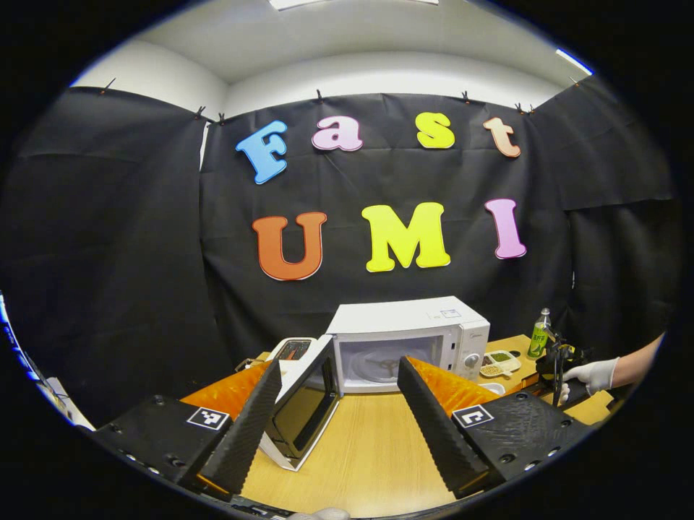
Prompt: What's the camera depth reading for the surface at x=515, y=155 (centimeters)?
Response: 78.9 centimeters

Prompt: Along the camera's depth axis, how much farther is the surface at x=449, y=146 than the surface at x=157, y=228 (centimeters)?
Response: 20.9 centimeters

Prompt: Please report the distance between the lens and the surface at x=414, y=136. [centimeters]
Response: 87.9 centimeters

Prompt: How much is the distance from the surface at x=437, y=243 to the surface at x=414, y=136 (centimeters)?
Response: 56.2 centimeters

Prompt: How far does the camera sit from the surface at x=510, y=159 (centimeters)?
Response: 80.1 centimeters

